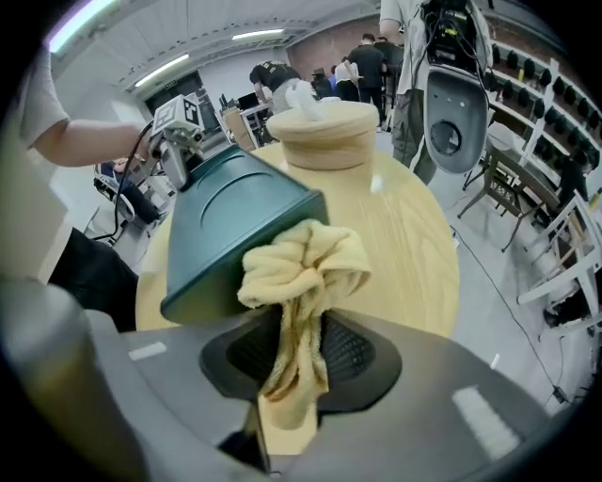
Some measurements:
Query: depth of the spot at x=331, y=156
Result: Approximately 22.3 cm
Query: What depth would a depth sensor at the camera report for the spot at x=284, y=168?
Result: Approximately 28.6 cm
Query: Could you work out the distance between the spot at x=331, y=156 and the spot at x=284, y=168?
Result: Approximately 11.0 cm
